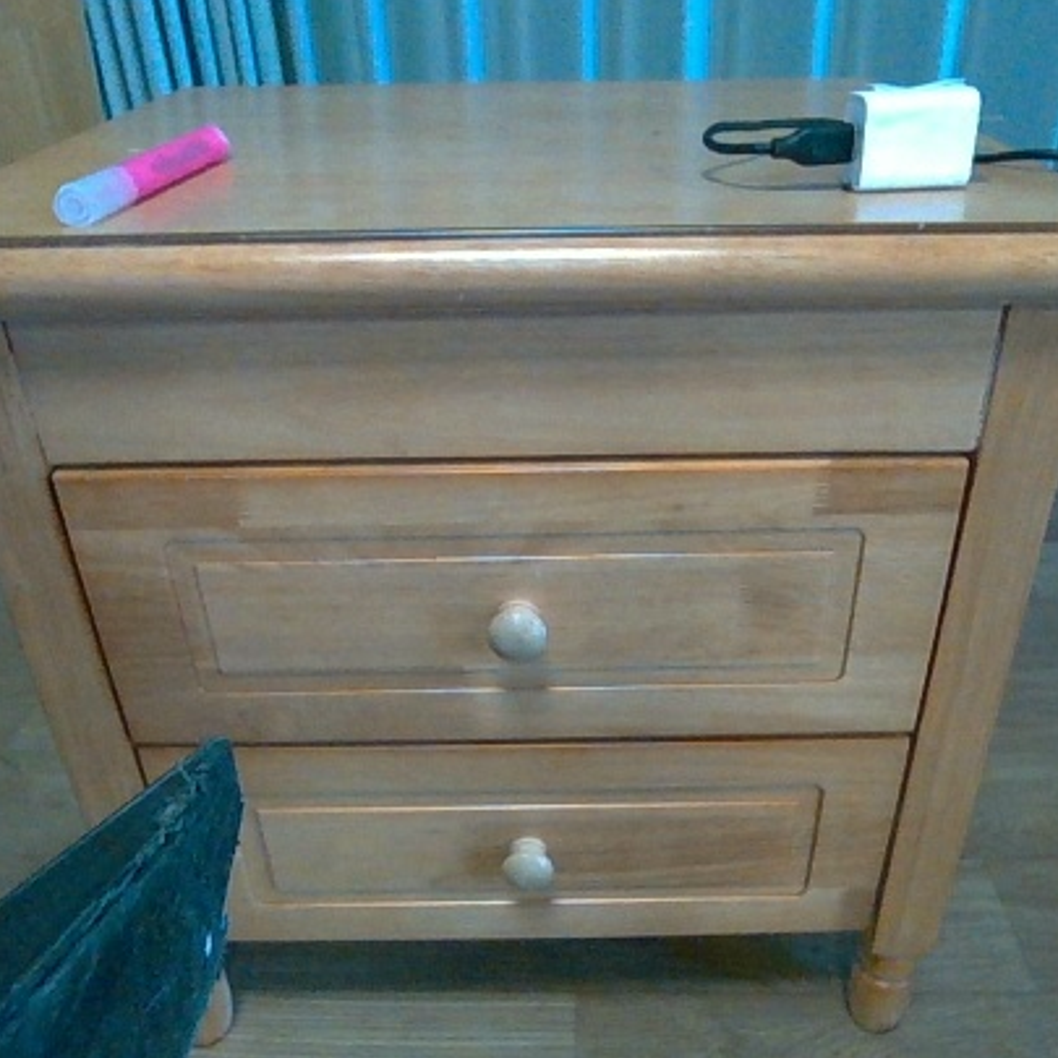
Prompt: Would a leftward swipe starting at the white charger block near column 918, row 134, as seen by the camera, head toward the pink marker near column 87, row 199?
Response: yes

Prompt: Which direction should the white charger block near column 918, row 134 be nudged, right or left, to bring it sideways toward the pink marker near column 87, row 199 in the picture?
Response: left

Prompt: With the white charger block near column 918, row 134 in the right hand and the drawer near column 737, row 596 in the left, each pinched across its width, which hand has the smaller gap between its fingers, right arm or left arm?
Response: right arm

